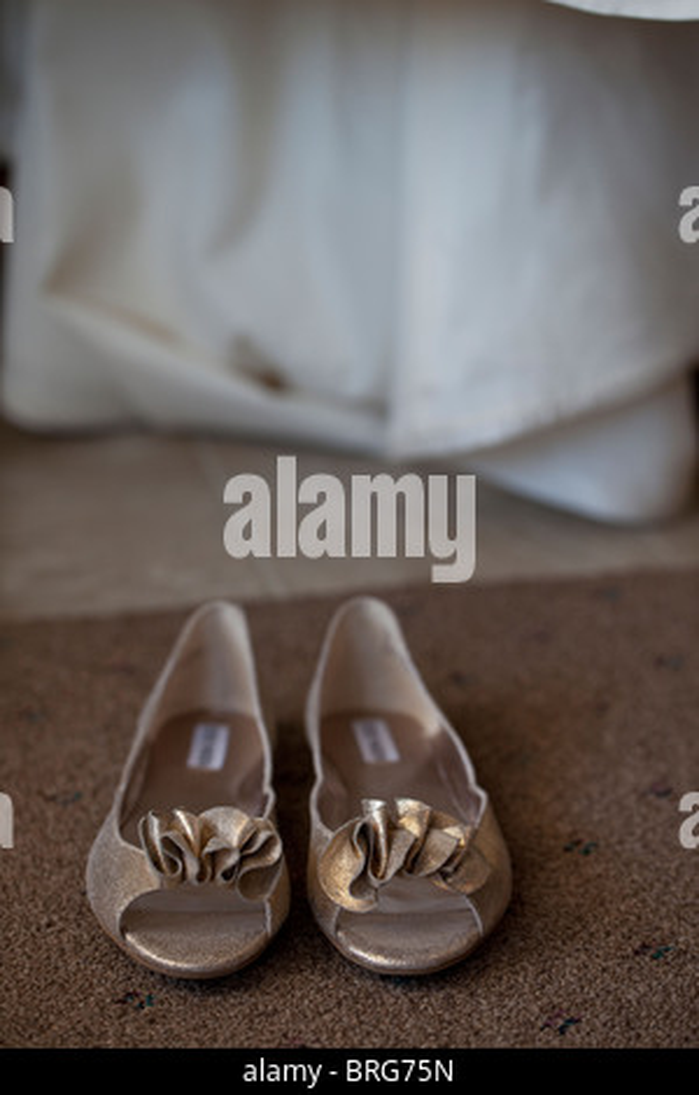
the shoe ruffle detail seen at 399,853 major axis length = 0.068 m.
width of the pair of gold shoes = 0.174 m.
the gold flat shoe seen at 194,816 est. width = 0.074 m.
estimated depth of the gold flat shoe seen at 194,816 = 0.820 m.
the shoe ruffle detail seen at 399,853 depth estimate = 0.805 m.
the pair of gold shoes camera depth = 0.894 m.
